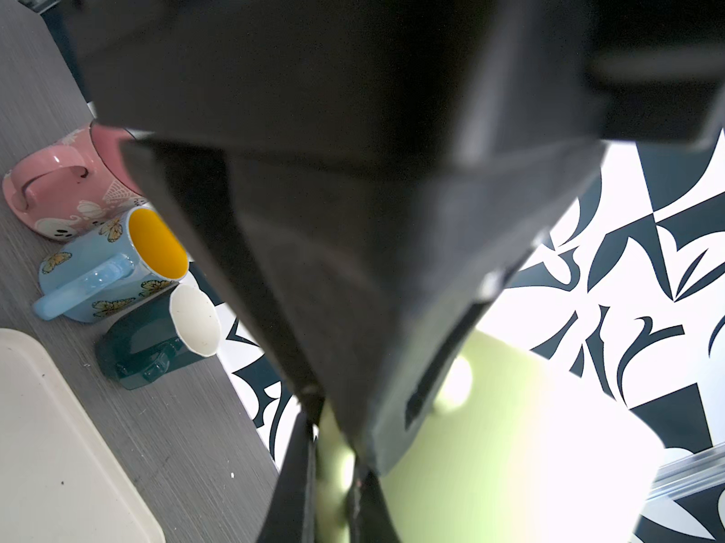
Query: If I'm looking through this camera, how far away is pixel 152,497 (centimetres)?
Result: 32.3 cm
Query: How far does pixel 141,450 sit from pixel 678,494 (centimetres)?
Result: 93.8 cm
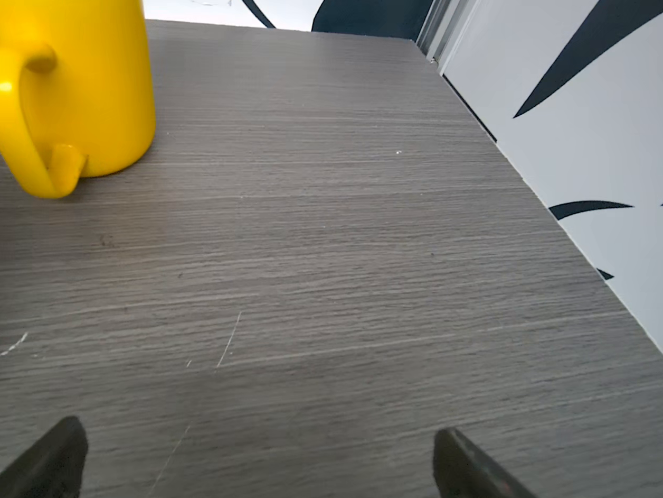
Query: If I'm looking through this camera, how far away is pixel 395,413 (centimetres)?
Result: 16.8 cm
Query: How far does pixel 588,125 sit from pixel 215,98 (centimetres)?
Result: 30.8 cm
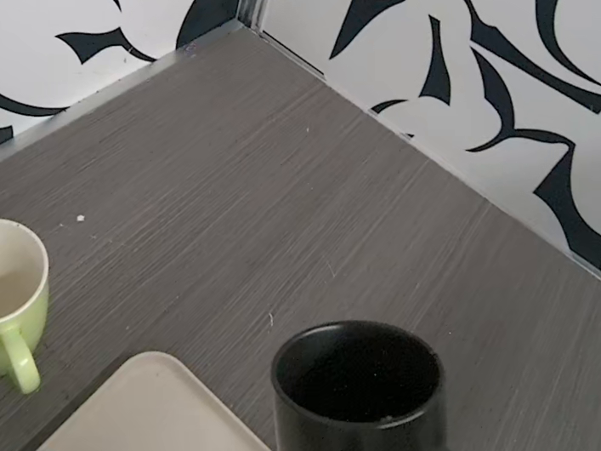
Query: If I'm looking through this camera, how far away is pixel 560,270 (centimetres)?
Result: 71.4 cm
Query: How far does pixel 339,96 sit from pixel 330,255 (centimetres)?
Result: 26.0 cm
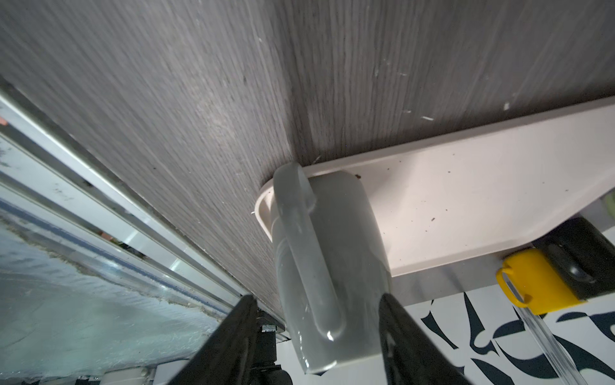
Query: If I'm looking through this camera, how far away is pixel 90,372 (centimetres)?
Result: 50.6 cm
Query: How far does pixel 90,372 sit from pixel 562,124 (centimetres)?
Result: 91.7 cm
